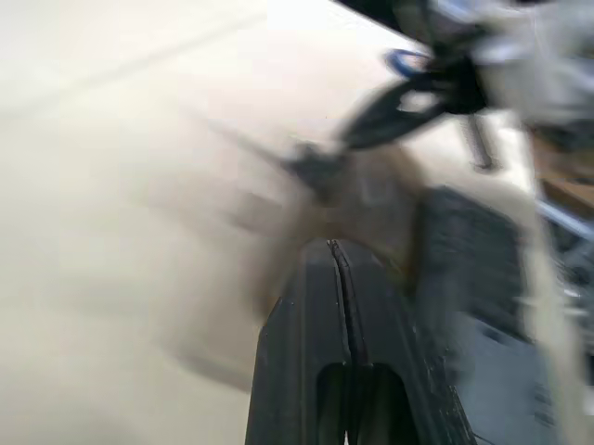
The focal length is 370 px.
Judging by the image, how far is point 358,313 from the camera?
64mm

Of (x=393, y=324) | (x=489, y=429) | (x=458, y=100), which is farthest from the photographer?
(x=458, y=100)

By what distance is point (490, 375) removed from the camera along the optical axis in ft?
0.639

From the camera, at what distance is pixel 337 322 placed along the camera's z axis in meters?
0.062

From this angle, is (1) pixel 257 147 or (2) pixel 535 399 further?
(1) pixel 257 147

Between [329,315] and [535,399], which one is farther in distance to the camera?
[535,399]

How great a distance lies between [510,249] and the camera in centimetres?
27.8

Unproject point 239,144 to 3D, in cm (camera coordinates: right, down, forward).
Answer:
(-4.1, -5.9, 26.7)

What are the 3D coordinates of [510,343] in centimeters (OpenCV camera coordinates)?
(12.7, 7.1, 21.5)

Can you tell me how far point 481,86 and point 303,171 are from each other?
12.5 cm

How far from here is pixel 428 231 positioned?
26.4 centimetres

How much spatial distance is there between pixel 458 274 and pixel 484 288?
1.9 cm

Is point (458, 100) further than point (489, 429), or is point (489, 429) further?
point (458, 100)

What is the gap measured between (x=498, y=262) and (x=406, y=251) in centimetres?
7.2

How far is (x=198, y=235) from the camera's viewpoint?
20.1 centimetres

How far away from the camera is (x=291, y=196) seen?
245 mm

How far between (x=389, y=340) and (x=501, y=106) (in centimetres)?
21.5

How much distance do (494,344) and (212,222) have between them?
6.98 inches

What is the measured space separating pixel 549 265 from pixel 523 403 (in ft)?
0.544

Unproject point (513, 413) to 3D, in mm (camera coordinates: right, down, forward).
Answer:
(110, 96, 184)

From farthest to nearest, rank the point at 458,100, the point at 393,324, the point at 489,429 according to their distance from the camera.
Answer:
1. the point at 458,100
2. the point at 489,429
3. the point at 393,324

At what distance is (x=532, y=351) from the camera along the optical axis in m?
0.216

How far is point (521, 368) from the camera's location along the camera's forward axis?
20.5 cm
